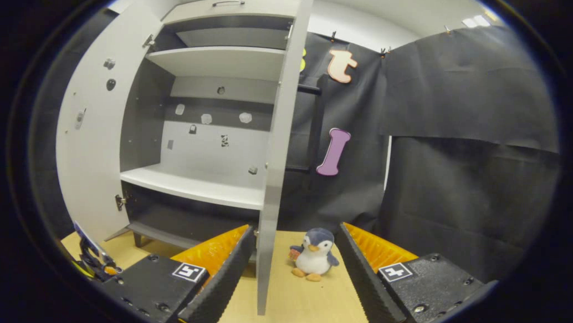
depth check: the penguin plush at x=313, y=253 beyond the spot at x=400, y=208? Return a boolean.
False
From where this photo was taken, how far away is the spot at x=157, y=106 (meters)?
Roughly 0.513m
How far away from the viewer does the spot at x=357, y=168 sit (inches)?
Roughly 37.9in
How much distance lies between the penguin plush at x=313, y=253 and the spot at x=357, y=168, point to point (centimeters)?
Roughly 63.9cm
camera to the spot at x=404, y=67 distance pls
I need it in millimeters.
Roughly 693mm
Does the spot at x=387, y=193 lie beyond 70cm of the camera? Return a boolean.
True
